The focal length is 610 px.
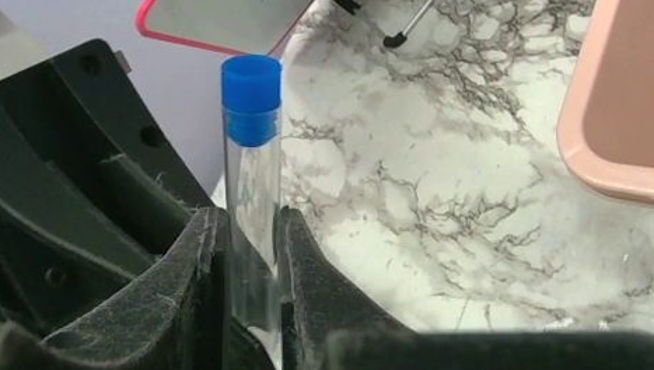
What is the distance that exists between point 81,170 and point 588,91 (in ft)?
0.68

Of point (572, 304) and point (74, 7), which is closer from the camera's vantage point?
point (572, 304)

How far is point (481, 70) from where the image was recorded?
1.671 ft

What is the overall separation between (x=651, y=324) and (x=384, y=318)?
329 mm

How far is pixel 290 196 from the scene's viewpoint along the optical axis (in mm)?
632

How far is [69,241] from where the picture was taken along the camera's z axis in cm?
16.2

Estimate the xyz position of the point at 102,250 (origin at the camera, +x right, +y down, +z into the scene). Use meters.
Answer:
(-0.061, 0.018, 0.162)

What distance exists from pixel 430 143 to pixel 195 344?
45.1cm

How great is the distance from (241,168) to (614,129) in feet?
0.66

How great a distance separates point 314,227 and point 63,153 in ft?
1.35

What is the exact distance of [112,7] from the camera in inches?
26.19

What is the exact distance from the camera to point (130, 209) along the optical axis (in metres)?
0.18

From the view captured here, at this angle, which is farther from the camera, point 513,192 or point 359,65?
point 359,65

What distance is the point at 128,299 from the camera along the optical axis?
0.291 feet

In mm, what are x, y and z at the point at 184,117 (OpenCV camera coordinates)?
(-181, -86, 752)

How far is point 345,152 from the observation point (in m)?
0.59

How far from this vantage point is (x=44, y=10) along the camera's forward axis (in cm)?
62.5

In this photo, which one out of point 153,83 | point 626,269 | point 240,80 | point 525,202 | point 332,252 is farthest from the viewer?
point 153,83

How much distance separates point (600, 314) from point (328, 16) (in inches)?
17.84

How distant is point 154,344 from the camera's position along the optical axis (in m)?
0.07

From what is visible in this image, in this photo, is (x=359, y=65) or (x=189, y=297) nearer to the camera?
(x=189, y=297)

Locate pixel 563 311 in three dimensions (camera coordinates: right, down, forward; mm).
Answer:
(145, 78, 393)

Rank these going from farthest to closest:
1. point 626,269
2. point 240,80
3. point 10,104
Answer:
point 626,269
point 10,104
point 240,80
